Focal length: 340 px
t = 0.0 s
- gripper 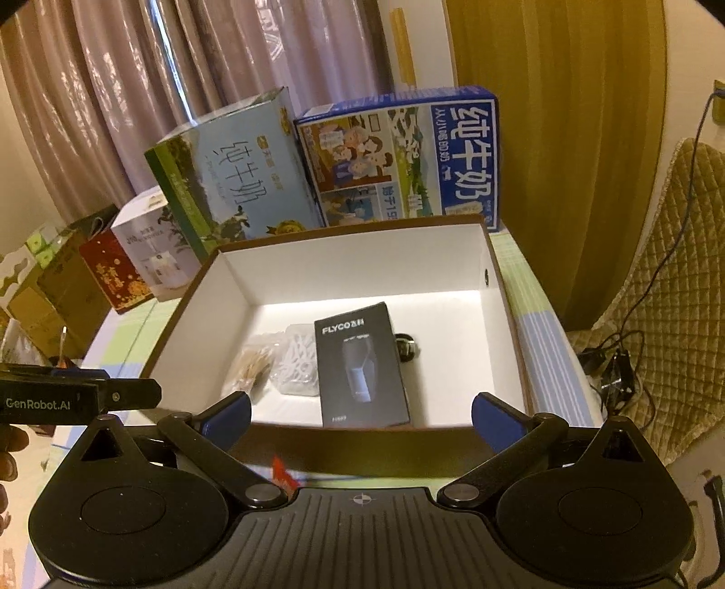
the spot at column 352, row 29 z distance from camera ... 91 centimetres
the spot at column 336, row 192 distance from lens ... 48 centimetres
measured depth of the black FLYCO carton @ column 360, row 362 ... 32 centimetres
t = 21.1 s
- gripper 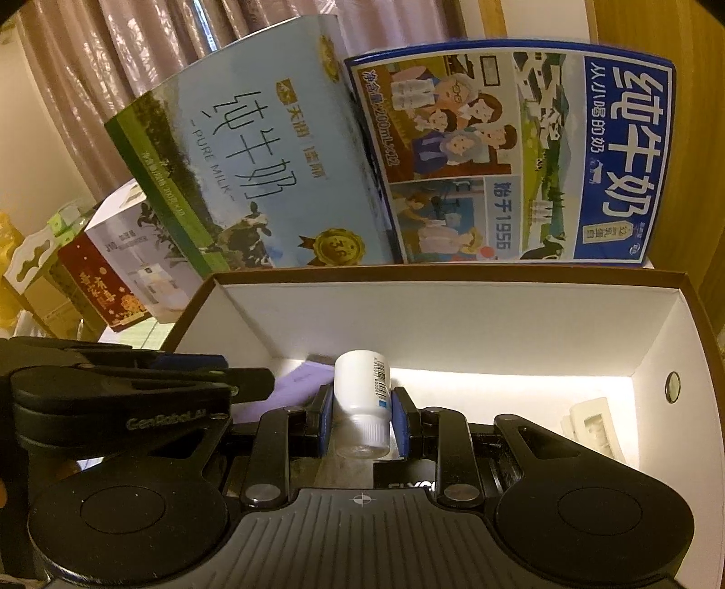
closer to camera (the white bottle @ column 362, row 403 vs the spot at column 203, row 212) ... the white bottle @ column 362, row 403
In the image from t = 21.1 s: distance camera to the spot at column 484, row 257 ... 33 centimetres
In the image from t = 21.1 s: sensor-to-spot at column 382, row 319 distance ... 24 centimetres
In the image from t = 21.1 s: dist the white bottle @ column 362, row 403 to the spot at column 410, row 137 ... 22 centimetres
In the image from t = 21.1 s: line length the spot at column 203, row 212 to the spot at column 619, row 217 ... 39 centimetres
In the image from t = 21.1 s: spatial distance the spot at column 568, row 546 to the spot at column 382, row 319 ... 20 centimetres
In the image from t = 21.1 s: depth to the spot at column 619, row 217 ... 25 centimetres
